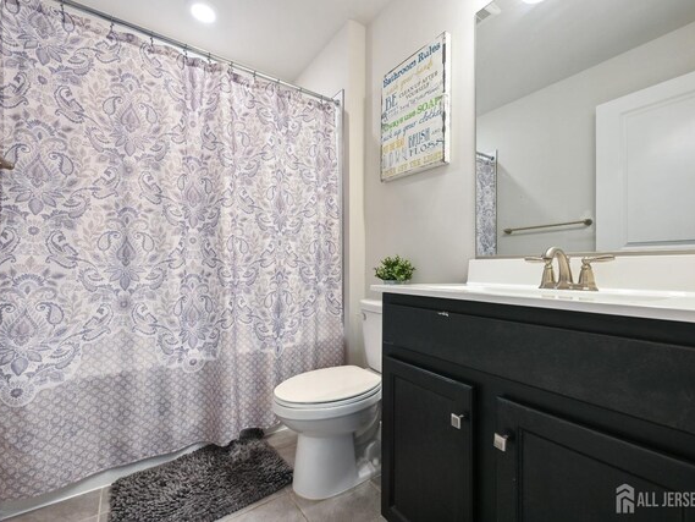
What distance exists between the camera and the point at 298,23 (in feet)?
6.39

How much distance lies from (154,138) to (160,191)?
0.23m

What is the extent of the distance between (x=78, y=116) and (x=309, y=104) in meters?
1.09

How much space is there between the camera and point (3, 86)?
1.18m

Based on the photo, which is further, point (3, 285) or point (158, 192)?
point (158, 192)

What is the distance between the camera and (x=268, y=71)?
244 centimetres

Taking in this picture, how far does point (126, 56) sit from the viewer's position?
140cm

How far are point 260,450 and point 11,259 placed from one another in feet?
4.24

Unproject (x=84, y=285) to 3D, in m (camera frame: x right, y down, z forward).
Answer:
(-1.04, 0.10, 1.31)

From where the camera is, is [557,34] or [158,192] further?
[158,192]

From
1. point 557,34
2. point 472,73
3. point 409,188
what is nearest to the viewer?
point 557,34

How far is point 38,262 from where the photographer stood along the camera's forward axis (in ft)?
4.04

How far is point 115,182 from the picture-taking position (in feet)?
4.52

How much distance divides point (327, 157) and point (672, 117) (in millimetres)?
1511

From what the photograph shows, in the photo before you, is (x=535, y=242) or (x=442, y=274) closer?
(x=535, y=242)

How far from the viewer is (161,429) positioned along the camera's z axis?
1466 millimetres

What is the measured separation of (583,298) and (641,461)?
293mm

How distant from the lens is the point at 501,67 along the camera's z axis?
4.27 ft

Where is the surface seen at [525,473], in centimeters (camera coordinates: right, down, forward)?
(39, 46, 70)

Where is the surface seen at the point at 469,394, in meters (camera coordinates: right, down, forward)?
(0.31, 0.33, 0.81)

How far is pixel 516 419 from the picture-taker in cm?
71

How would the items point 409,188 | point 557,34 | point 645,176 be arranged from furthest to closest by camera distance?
1. point 409,188
2. point 557,34
3. point 645,176

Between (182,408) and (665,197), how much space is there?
196 centimetres
